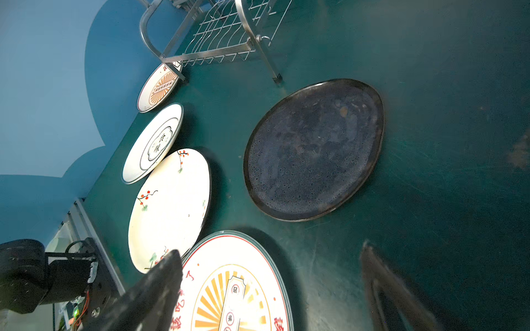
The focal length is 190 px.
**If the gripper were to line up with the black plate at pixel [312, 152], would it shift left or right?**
From what I can see, right.

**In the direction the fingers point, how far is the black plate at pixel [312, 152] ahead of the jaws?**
Around 0.152 metres to go.

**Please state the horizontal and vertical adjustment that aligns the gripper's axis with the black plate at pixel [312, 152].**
Shift 0.062 metres to the right and 0.021 metres down.

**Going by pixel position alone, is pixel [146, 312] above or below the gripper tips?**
In the picture, pixel [146, 312] is below the gripper tips.

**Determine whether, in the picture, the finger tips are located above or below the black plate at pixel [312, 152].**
In the picture, the finger tips are below the black plate at pixel [312, 152].

